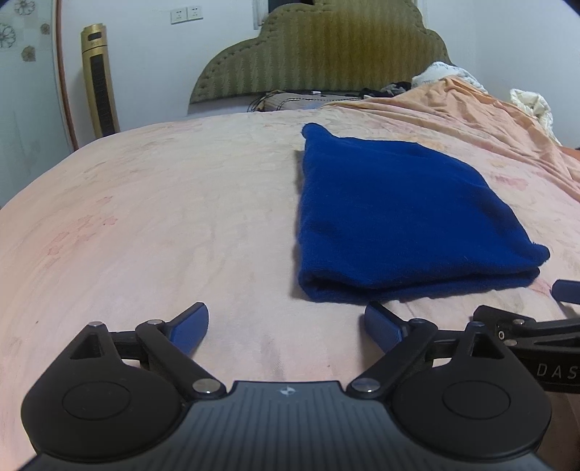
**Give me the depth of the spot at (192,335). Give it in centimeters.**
12.2 cm.

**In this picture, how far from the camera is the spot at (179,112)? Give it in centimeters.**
About 133.2 cm.

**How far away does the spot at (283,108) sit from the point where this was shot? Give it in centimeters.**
About 105.5 cm from the camera.

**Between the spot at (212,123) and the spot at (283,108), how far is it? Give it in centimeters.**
Roughly 56.9 cm in a straight line.

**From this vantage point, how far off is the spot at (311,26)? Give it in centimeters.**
About 119.5 cm.

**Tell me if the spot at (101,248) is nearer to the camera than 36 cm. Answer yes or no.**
Yes

